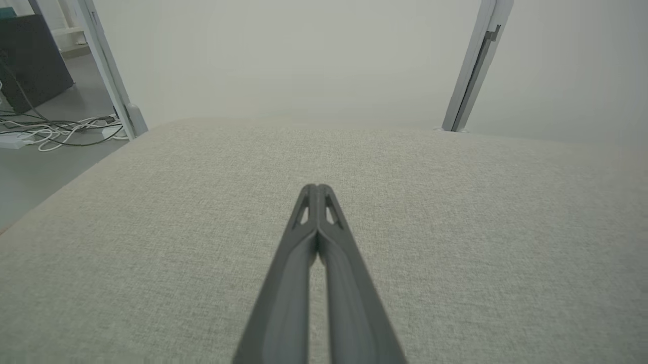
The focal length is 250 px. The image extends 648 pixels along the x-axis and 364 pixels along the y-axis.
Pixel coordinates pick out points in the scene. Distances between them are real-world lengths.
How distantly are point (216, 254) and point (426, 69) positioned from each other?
631mm

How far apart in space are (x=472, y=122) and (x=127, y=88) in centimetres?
105.1

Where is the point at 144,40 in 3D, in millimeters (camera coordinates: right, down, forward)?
(-503, -373, 676)

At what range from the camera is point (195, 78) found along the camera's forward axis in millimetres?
720

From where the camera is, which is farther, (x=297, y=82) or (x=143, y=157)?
(x=297, y=82)

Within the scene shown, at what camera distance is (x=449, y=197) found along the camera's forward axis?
0.256 metres

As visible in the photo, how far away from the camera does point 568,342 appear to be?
15.2 cm

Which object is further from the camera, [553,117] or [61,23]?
[61,23]

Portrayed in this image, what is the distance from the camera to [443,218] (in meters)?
0.232

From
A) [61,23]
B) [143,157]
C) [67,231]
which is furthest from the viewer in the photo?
[61,23]

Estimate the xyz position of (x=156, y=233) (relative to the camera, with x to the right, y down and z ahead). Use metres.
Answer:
(-0.150, 0.054, 0.219)

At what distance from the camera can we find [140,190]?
269mm

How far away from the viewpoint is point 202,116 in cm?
79.1

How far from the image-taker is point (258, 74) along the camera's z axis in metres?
0.686

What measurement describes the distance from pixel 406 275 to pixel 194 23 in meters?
0.759

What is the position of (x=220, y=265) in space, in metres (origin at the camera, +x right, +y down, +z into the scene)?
(-0.080, 0.072, 0.193)

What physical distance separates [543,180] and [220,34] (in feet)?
2.415

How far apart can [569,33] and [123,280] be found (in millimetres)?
880

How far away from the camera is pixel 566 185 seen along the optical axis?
0.275 m

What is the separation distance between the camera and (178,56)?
0.690 m

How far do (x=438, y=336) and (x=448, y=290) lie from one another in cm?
3.4

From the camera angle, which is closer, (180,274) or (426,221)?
(180,274)

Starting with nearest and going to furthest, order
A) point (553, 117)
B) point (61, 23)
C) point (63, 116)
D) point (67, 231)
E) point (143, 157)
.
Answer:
point (67, 231)
point (143, 157)
point (553, 117)
point (63, 116)
point (61, 23)
